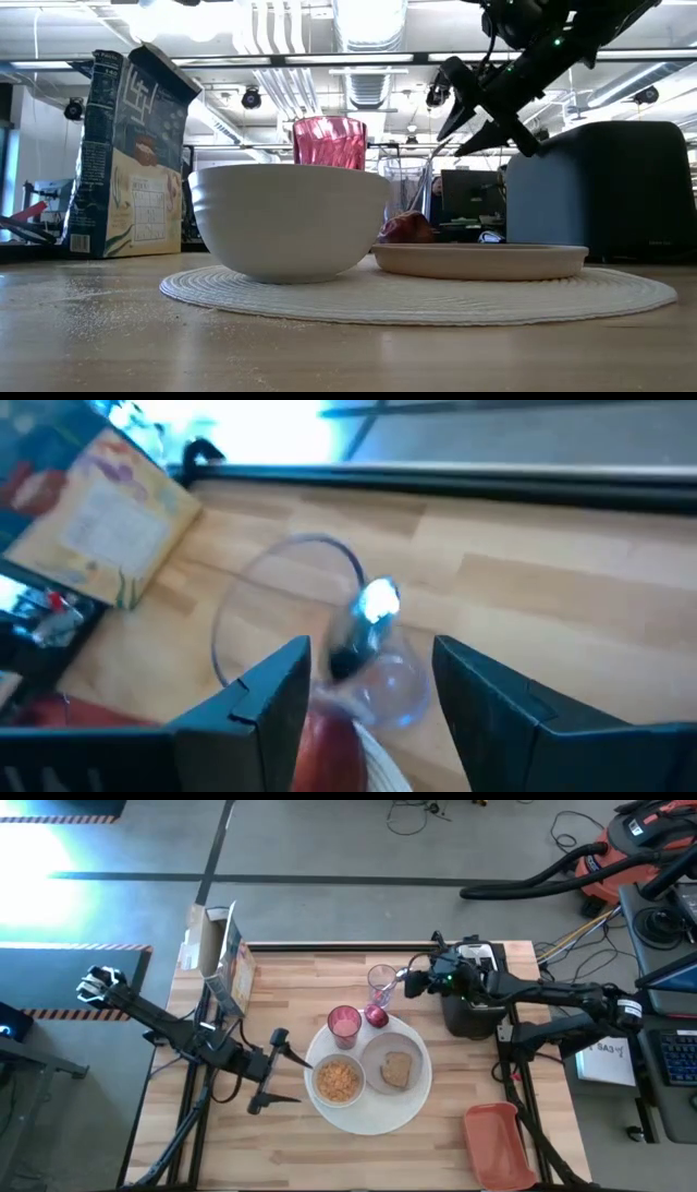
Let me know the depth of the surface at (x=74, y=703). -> 19.0 inches
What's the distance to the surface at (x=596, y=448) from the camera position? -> 45.9 inches
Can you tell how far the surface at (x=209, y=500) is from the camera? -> 22.1 inches
